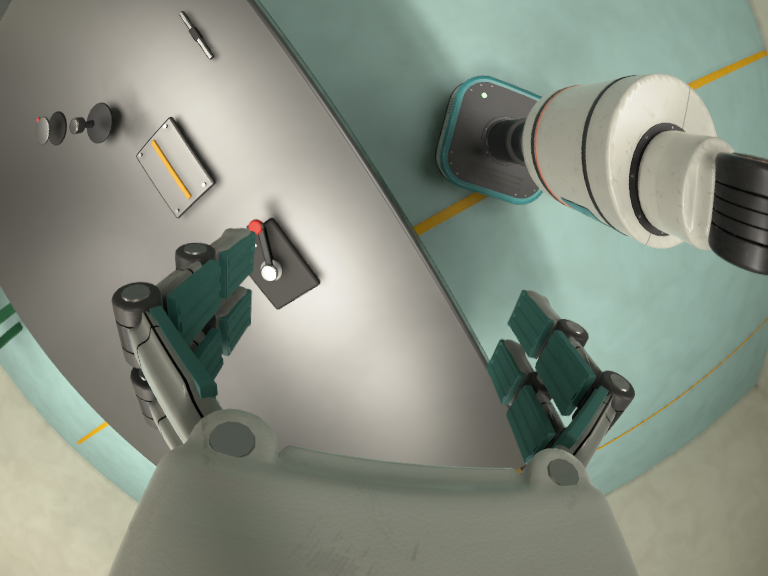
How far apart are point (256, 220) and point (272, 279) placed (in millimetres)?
123

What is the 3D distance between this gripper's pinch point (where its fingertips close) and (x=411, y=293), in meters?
0.553

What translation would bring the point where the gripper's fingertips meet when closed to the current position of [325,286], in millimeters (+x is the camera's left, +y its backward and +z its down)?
(123, -544, -12)

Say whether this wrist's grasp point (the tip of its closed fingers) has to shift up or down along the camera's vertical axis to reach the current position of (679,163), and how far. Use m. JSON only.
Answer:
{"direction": "up", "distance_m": 0.166}

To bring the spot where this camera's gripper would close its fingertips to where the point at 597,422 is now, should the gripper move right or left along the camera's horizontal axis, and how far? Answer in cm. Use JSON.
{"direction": "right", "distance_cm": 5.6}

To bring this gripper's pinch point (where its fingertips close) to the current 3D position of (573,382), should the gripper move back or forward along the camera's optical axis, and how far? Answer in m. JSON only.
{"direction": "back", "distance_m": 0.052}

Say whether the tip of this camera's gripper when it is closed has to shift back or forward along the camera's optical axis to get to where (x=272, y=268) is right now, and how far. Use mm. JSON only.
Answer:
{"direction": "forward", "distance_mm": 467}

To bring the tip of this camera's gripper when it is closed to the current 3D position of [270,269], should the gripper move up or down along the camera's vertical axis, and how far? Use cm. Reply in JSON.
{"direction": "up", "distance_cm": 4.4}

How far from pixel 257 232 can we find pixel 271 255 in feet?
0.209

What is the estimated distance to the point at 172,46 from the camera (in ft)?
1.483

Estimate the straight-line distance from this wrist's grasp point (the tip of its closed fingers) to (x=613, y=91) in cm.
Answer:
50.2

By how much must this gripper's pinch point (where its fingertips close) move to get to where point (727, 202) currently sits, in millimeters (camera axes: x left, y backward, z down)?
(-386, -72, -105)

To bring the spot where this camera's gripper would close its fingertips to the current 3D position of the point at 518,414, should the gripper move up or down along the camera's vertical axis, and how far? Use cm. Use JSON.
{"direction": "down", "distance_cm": 4.4}

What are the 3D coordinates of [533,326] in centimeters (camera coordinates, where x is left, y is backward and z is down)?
(-6.3, -13.0, 1.6)

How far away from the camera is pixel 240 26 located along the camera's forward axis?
450 millimetres

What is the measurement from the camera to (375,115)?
1.280 m

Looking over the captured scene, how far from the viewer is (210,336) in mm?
108

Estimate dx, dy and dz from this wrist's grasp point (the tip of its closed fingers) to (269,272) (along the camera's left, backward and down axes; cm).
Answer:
(22.2, -47.0, -3.9)

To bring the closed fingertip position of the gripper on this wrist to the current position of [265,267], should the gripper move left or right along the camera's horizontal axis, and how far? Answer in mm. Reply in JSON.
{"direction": "left", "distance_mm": 229}
